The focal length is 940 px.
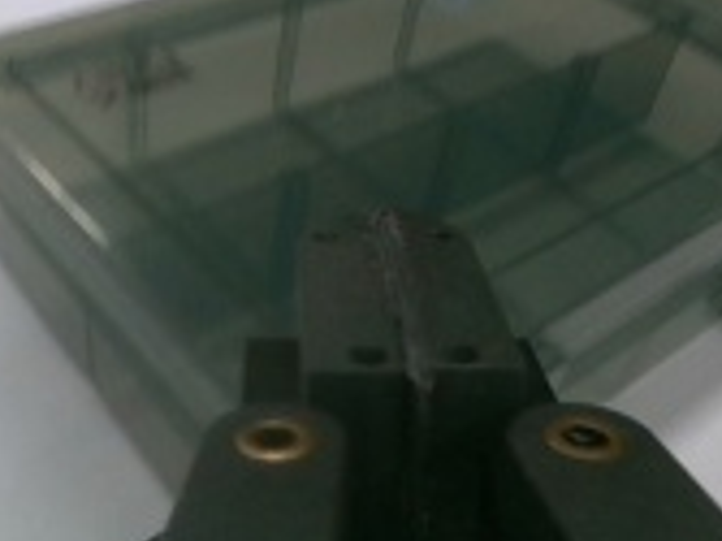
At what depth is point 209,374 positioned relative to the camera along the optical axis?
0.149m

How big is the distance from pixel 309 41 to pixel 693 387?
0.456 ft

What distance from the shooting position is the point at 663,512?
6.4cm

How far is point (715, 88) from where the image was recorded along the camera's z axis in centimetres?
27.4

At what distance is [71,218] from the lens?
17.2cm

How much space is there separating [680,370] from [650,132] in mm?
94

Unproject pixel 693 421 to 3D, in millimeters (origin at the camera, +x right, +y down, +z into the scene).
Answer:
(74, 34, 219)

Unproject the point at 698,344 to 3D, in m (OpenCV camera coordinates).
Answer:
(0.081, 0.018, 0.237)

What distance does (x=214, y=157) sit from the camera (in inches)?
10.18

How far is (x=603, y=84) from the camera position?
26.3 cm

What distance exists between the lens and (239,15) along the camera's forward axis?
9.78 inches

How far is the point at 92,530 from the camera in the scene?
0.175 m

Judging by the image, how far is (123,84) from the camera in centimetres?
23.5

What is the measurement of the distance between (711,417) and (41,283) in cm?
15.3

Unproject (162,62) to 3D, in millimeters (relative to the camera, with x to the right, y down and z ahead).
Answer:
(-52, -54, 240)
